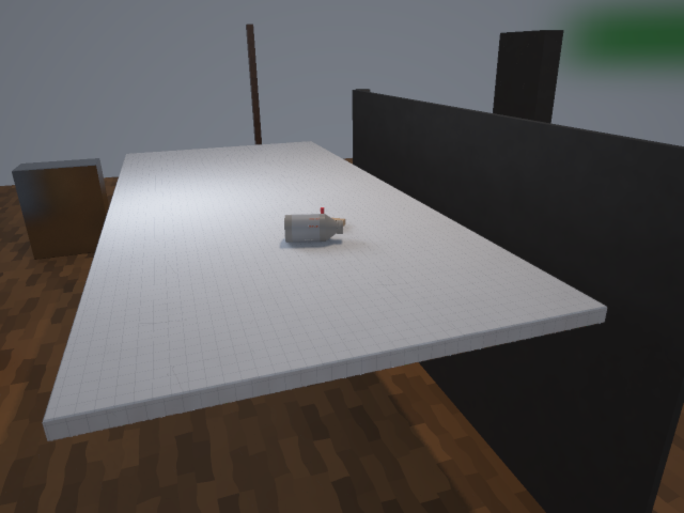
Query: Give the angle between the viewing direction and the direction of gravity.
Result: 68°
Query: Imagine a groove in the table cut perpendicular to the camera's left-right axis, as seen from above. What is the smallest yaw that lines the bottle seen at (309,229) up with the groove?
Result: 88°
